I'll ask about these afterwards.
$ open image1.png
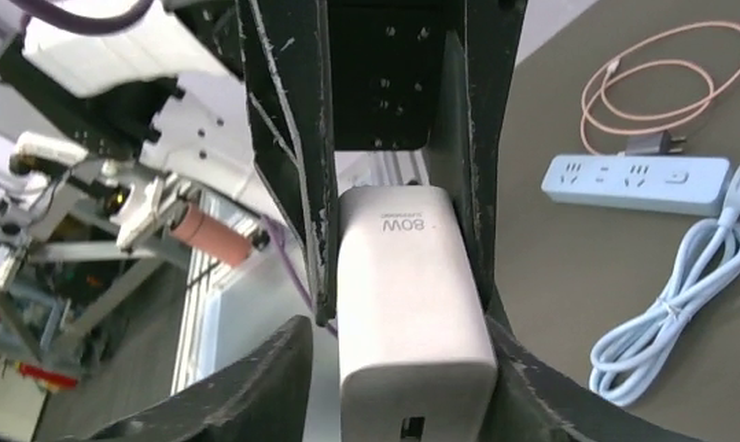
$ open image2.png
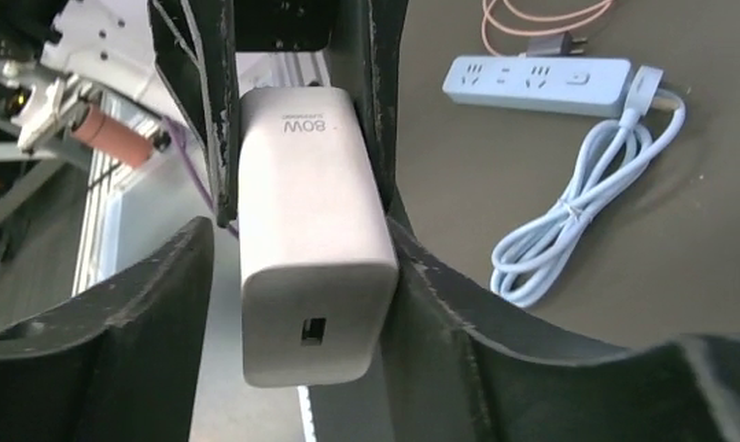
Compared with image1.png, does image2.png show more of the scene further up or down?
down
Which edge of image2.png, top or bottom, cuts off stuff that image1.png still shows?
top
